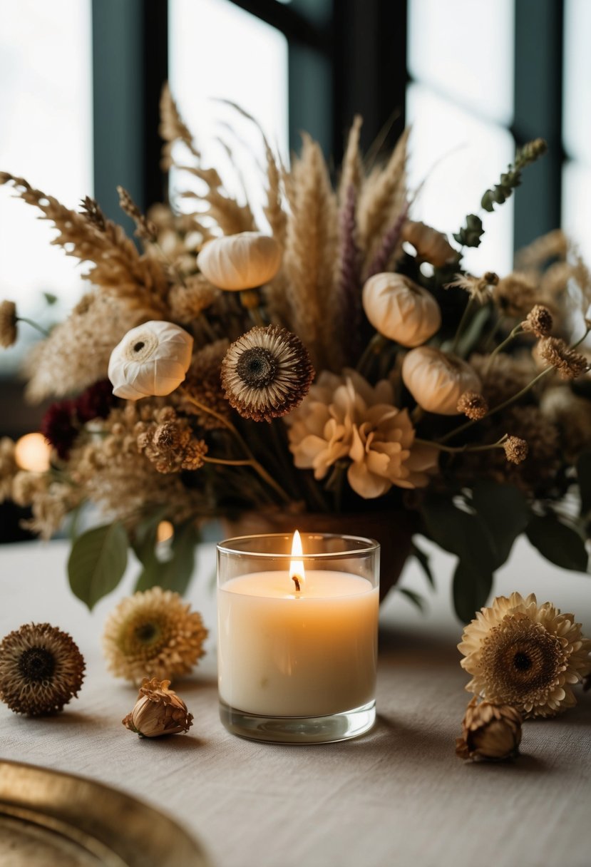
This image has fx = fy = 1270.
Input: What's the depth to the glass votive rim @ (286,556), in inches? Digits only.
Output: 22.4
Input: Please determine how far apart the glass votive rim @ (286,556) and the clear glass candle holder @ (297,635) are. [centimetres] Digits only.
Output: 3.6
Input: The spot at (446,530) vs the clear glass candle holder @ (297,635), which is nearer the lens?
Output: clear glass candle holder @ (297,635)
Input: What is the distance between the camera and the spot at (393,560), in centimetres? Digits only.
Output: 69.5
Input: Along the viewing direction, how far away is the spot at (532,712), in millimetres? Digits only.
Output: 590
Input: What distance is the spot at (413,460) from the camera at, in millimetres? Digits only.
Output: 647
